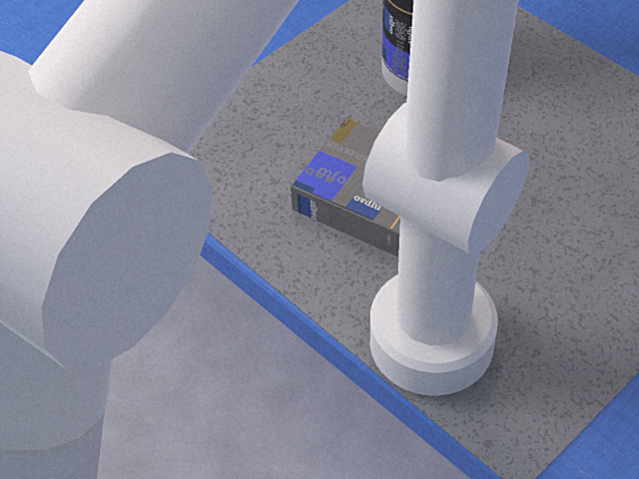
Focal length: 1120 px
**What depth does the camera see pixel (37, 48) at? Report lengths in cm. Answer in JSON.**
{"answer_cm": 89.3}

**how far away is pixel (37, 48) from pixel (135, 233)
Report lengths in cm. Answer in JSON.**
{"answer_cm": 67.0}

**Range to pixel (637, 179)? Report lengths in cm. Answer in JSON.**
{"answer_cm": 78.8}

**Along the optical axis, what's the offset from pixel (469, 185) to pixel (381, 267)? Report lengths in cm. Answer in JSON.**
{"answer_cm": 20.3}

